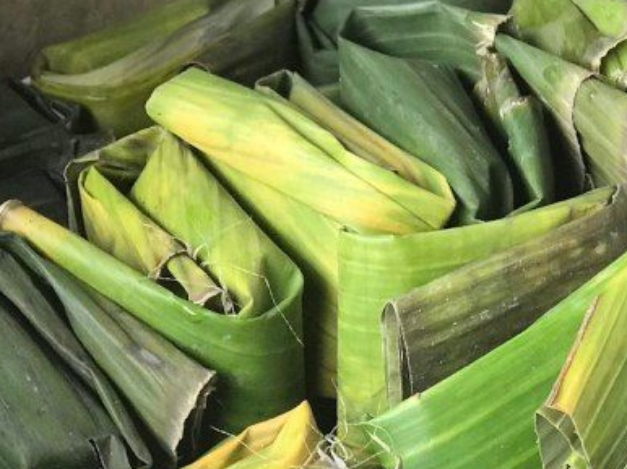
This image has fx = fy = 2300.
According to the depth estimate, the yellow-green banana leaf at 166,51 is 1026 millimetres from the camera.
